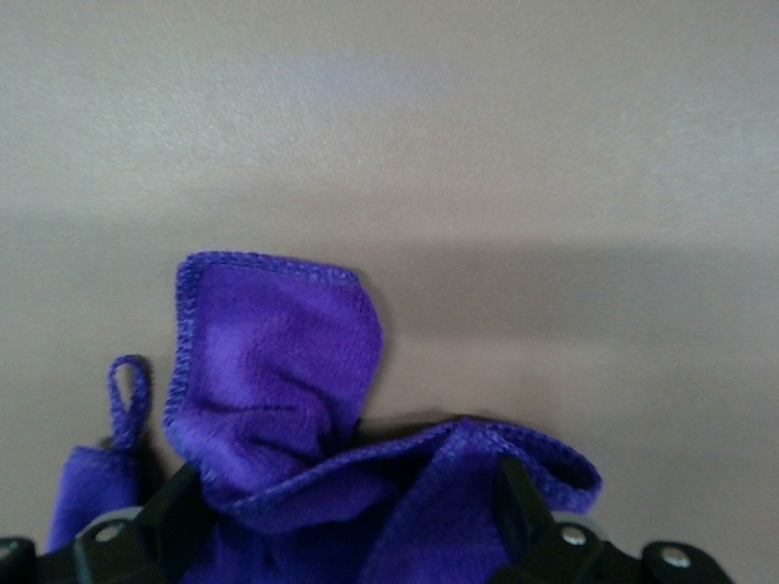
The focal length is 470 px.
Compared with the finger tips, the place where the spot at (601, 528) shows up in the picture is lower.
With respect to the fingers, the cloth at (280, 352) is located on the left.
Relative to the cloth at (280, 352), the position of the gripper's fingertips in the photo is lower.
